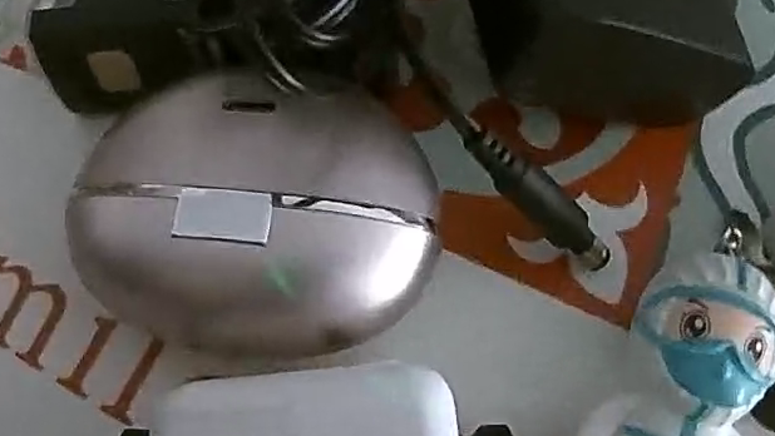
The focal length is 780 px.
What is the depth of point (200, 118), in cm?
12.6
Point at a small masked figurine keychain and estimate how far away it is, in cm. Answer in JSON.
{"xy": [685, 429], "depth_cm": 10.6}
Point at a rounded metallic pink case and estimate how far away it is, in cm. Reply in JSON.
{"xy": [255, 241], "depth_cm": 11.5}
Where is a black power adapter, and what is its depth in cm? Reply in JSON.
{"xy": [603, 3], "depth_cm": 11.3}
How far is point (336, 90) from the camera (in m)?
0.127
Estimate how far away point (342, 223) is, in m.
0.117
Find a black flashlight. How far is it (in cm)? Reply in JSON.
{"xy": [114, 46], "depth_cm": 14.2}
